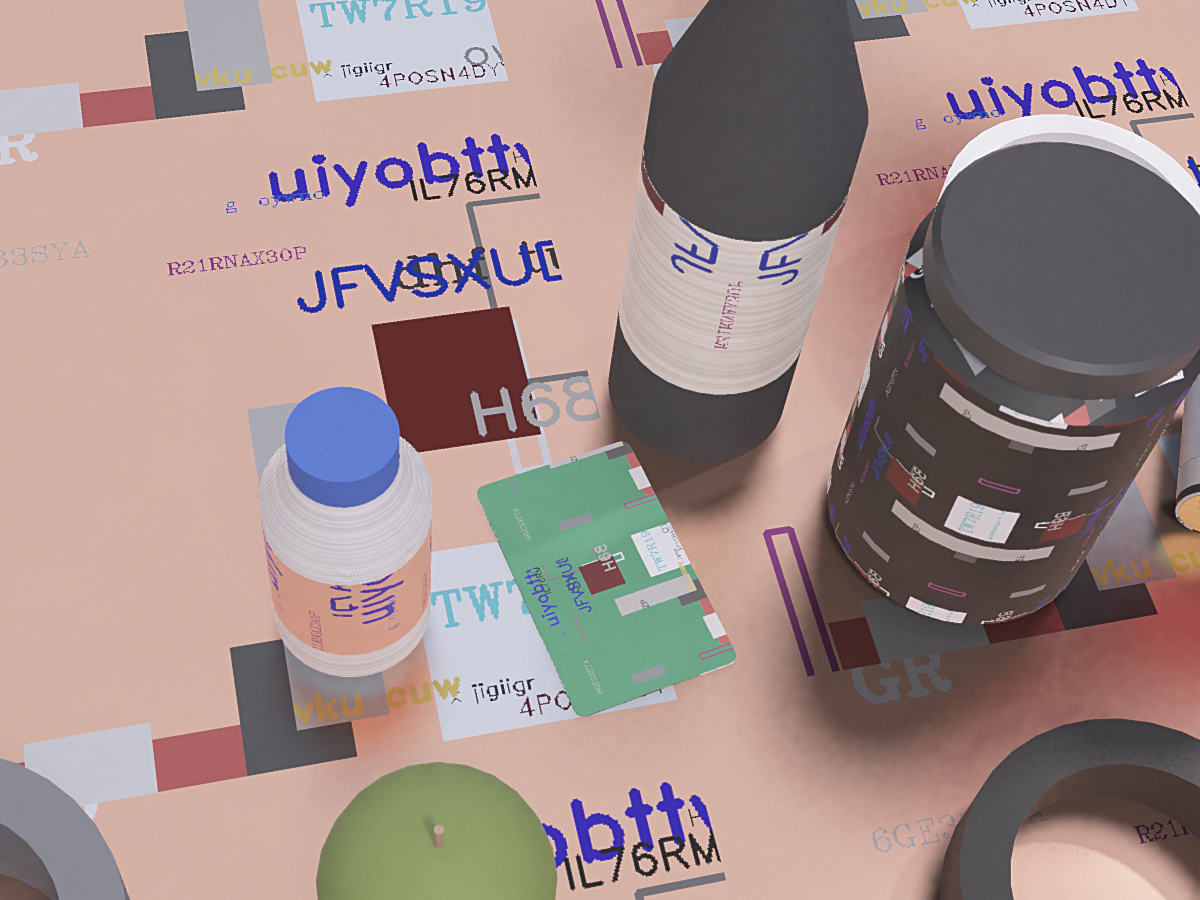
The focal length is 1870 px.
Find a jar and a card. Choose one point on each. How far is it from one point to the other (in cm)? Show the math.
Jar: pixel (1017, 379), depth: about 48.2 cm
Card: pixel (604, 578), depth: about 58.5 cm
Difference in the image plane: about 12.1 cm
Depth difference = 58.5 - 48.2 = 10.3 cm
Total distance = sqrt(difference in the image plane^2 + depth difference^2) = sqrt(12.1^2 + 10.3^2) = 15.9 cm
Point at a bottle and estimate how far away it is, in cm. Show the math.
Pixel: (347, 535)
Edges: (263, 532), (431, 532)
Size in the image = 431 - 263 = 168 px
True size: about 4.6 cm
Distance = focal length * true size / size in the image = 1870 * 4.6 / 168 = 51.2 cm
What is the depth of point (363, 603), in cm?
52.2
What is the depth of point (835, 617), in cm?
58.6
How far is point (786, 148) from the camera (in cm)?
49.0
